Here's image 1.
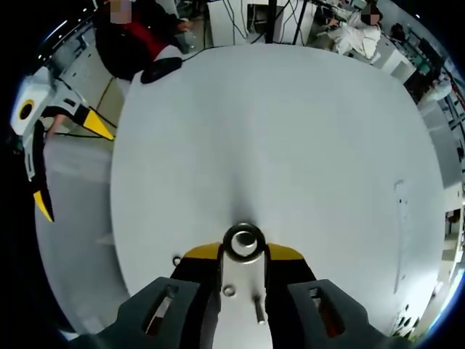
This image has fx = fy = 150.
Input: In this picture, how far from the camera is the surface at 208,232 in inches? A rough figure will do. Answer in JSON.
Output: {"answer_in": 8}
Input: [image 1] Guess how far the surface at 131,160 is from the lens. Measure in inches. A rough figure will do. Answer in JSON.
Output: {"answer_in": 9}
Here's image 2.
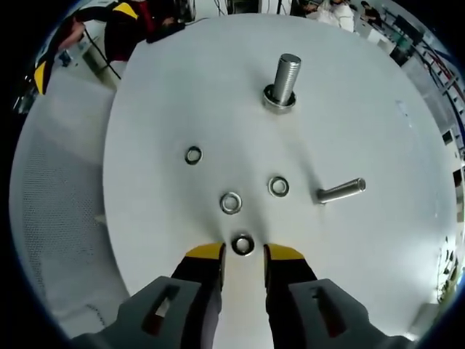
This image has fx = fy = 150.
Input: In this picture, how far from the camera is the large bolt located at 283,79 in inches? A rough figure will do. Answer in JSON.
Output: {"answer_in": 4}
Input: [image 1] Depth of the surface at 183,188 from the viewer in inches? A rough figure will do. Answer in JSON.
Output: {"answer_in": 8}
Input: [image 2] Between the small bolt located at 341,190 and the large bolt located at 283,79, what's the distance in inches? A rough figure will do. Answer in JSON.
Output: {"answer_in": 4}
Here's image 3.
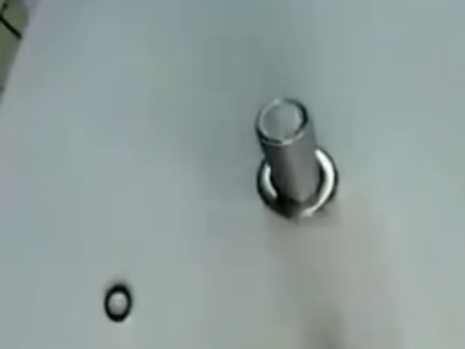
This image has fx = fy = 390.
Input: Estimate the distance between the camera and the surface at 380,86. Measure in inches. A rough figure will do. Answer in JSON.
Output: {"answer_in": 8}
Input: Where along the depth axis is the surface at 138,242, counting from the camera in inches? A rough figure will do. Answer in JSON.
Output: {"answer_in": 8}
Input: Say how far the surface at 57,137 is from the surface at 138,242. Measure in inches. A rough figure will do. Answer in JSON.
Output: {"answer_in": 4}
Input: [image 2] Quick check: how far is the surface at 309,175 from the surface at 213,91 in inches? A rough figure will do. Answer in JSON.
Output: {"answer_in": 6}
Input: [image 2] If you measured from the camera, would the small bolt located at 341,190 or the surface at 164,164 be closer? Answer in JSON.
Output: {"answer": "small bolt located at 341,190"}
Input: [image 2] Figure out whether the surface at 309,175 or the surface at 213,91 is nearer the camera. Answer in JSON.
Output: {"answer": "surface at 309,175"}
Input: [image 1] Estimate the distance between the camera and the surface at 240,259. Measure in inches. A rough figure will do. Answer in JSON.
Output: {"answer_in": 5}
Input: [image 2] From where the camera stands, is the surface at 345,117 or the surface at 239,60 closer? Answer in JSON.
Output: {"answer": "surface at 345,117"}
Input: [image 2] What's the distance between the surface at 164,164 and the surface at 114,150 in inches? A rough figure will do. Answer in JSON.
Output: {"answer_in": 3}
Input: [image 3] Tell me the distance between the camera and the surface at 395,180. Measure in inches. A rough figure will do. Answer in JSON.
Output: {"answer_in": 7}
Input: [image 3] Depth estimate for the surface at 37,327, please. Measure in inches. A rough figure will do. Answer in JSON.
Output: {"answer_in": 8}
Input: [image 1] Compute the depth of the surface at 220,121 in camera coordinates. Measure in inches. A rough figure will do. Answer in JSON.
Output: {"answer_in": 9}
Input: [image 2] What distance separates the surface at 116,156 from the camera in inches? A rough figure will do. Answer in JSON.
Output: {"answer_in": 6}
